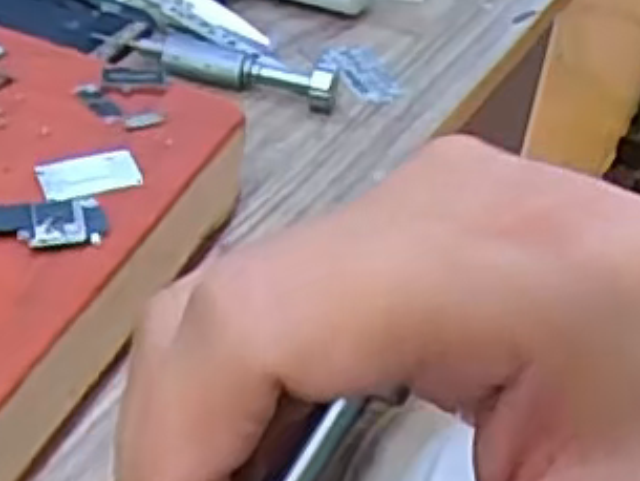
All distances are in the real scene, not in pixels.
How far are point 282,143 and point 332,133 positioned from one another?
0.021 m

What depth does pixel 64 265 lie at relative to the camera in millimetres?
335

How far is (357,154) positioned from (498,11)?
0.143 metres

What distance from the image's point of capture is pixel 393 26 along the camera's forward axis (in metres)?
0.533

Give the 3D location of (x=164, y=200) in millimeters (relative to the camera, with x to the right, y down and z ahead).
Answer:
(-48, -12, 364)

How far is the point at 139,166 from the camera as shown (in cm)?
37.4

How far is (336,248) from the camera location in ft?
0.608

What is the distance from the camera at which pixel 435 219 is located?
0.189 meters

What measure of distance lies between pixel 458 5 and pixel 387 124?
114mm

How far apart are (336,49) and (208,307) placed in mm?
345

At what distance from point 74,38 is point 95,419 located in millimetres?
214

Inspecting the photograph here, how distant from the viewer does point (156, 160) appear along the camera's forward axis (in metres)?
0.377

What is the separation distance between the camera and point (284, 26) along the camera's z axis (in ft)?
1.723

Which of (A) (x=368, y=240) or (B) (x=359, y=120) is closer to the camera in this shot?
(A) (x=368, y=240)

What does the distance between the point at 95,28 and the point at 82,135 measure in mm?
127

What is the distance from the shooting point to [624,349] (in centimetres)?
18.4

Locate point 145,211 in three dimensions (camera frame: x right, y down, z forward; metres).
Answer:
(-0.053, -0.009, 0.358)

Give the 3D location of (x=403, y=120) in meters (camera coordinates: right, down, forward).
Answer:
(0.034, -0.049, 0.478)

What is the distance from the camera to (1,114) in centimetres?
38.9
